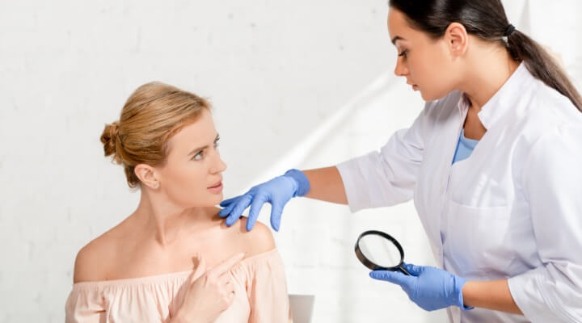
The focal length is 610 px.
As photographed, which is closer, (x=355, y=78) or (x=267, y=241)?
(x=267, y=241)

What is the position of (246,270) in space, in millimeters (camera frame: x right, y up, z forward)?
(-116, -282, 1577)

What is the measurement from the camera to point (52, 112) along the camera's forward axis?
8.38 feet

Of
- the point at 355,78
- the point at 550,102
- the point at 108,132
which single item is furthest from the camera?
the point at 355,78

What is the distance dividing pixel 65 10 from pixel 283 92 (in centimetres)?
96

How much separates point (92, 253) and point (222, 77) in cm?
110

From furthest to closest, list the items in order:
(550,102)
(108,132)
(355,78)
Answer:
(355,78)
(108,132)
(550,102)

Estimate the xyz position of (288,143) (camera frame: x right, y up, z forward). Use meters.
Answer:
(-0.01, 0.08, 2.55)

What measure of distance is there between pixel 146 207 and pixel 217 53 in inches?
40.8

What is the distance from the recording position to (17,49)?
254cm

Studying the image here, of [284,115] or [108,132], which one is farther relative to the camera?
[284,115]

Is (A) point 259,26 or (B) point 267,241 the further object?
(A) point 259,26

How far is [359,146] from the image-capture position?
254 centimetres

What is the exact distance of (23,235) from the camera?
8.61 feet

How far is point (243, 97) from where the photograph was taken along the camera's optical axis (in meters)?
2.53

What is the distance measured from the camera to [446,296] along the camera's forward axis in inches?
54.2

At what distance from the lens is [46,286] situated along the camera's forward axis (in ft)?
8.74

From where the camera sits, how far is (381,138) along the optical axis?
2523mm

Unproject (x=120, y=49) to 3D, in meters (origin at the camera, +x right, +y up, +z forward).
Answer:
(-0.71, 0.46, 2.53)

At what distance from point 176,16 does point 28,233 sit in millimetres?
1123

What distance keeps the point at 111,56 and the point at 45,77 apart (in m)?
0.29

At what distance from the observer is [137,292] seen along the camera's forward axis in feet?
5.13

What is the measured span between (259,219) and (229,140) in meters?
0.36
